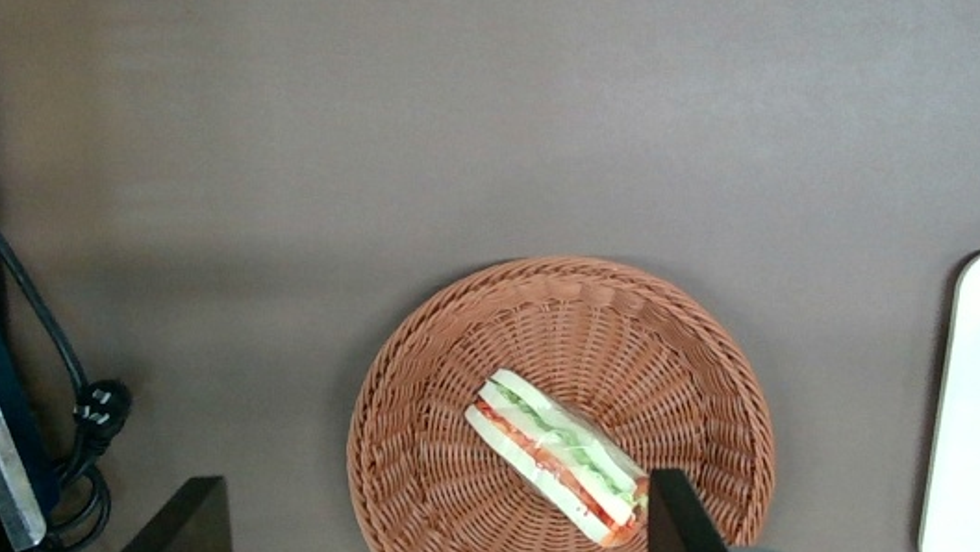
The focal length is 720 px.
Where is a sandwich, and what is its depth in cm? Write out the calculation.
Location: (558, 456)
Endpoints: (535, 486), (590, 426)
Size in pixels = √((590 - 535)² + (486 - 426)²) = 81 px
Physical size ≈ 5.2 cm
Distance from the camera = focal length · physical size / size in pixels = 720 · 5.2 / 81 = 46.2 cm
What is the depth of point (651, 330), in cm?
52.3
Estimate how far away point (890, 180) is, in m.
0.522
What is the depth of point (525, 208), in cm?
52.6
